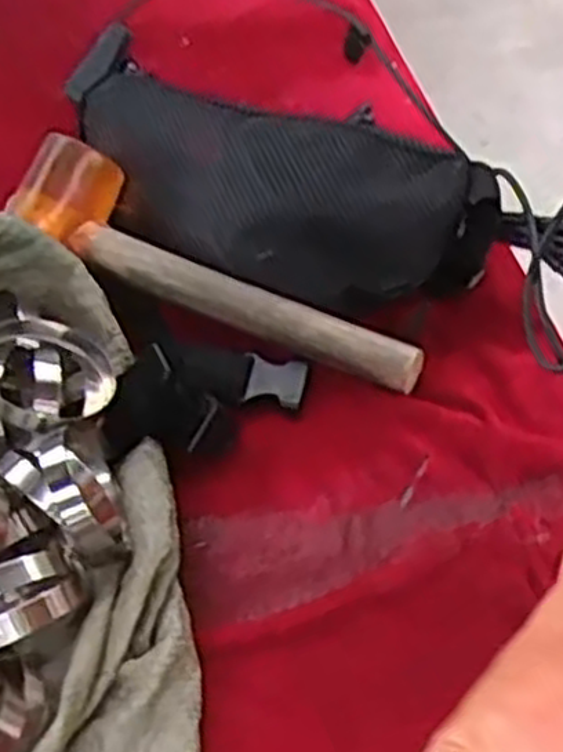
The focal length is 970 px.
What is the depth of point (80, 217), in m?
0.580
